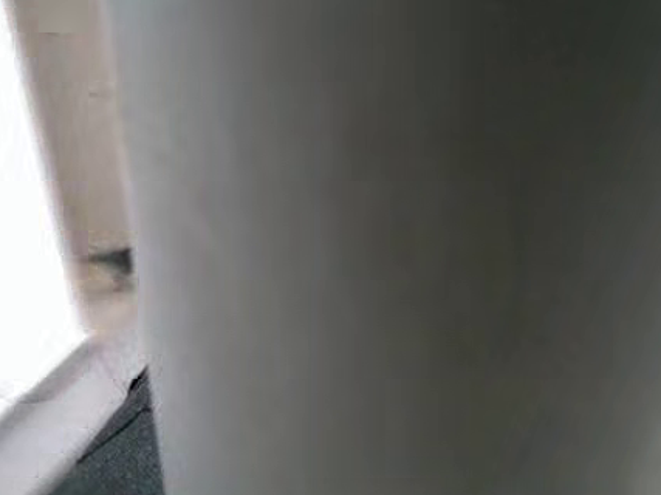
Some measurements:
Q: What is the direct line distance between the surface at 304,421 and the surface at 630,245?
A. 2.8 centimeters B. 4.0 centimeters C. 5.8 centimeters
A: A. 2.8 centimeters
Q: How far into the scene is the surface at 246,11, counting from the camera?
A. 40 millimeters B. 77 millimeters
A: A. 40 millimeters
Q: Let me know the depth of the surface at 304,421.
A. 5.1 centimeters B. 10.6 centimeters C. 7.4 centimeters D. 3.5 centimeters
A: A. 5.1 centimeters
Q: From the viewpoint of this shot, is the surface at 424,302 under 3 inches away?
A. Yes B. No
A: A. Yes
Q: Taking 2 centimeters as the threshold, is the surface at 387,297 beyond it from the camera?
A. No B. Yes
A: B. Yes
